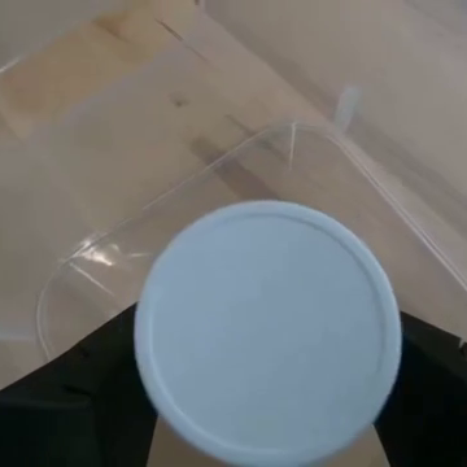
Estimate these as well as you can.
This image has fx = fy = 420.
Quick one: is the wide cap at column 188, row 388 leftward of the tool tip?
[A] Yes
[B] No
[A]
